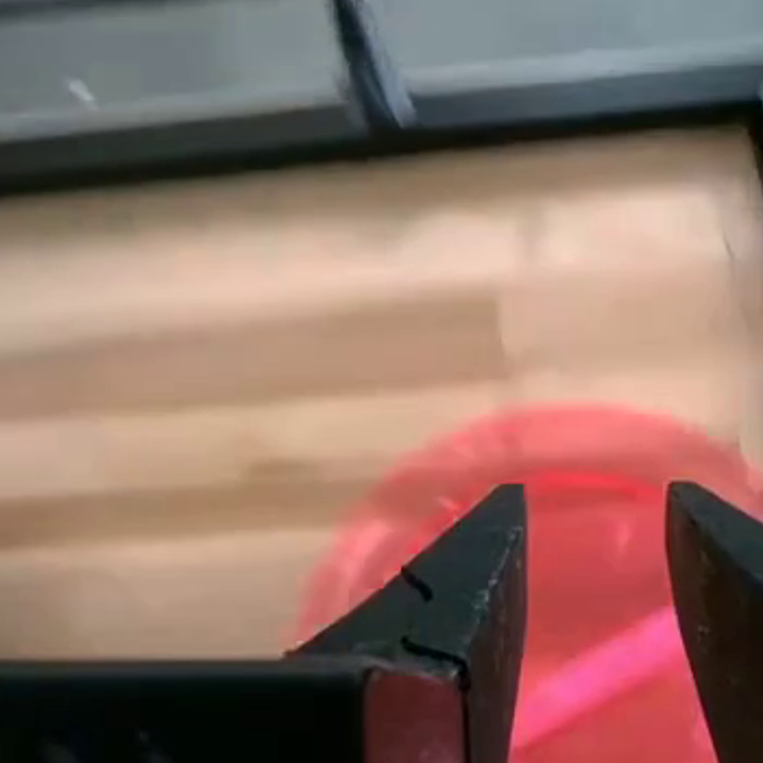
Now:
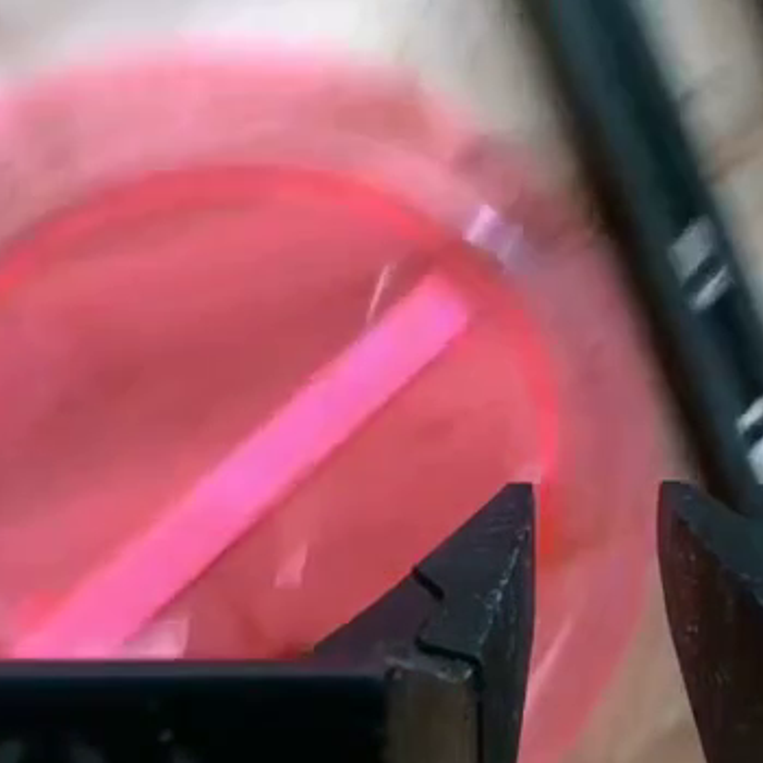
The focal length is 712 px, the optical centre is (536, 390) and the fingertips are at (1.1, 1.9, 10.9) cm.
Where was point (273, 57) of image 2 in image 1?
[650, 414]
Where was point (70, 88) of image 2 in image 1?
[526, 415]
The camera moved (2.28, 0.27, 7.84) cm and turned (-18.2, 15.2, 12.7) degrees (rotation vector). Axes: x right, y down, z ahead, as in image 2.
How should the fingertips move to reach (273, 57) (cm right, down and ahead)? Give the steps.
Same point in image 1: (650, 414)
Lens distortion: small
Corrected for the turn = (650, 414) rotated by (18.2, -15.2, -12.7) degrees = (437, 178)
Disparity in x = 437 - 273 = 164 px
Pixels from centre = 437 - 536 = -99 px
Depth = (focal length * move right - pixels from centre * move ahead) / disparity = (712 * 2.28 - (-99) * 7.84) / 164 = (1623.36 - (-776.16)) / 164 = 2399.52 / 164 = 14.6 cm
Right of the camera = (x - centre x) * depth / focal length = (273 - 536) * 14.6 / 712 = -5.4 cm
Down from the camera = (y - centre y) * depth / focal length = (57 - 390) * 14.6 / 712 = -6.8 cm
From the fingertips = (right, down, depth) - fingertips = (-5.4, -6.8, 14.6) - (1.1, 1.9, 10.9) = (-6.5, -8.7, 3.7) cm
If I closed now, would that point be between the fingertips? no
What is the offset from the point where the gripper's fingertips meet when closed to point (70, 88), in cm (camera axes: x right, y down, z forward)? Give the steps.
Same point in image 1: (526, 415)
Lens distortion: small
Corrected for the turn = (526, 415) rotated by (18.2, -15.2, -12.7) degrees = (307, 204)
Disparity in x = 307 - 70 = 237 px
Pixels from centre = 307 - 536 = -229 px
Depth = (focal length * move right - pixels from centre * move ahead) / disparity = (712 * 2.28 - (-229) * 7.84) / 237 = (1623.36 - (-1795.36)) / 237 = 3418.72 / 237 = 14.4 cm
Right of the camera ≈ -9.6 cm
Down from the camera ≈ -6.2 cm
From the fingertips = (right, down, depth) - fingertips = (-9.6, -6.2, 14.4) - (1.1, 1.9, 10.9) = (-10.7, -8.1, 3.5) cm
If I closed now, would that point be between the fingertips? no
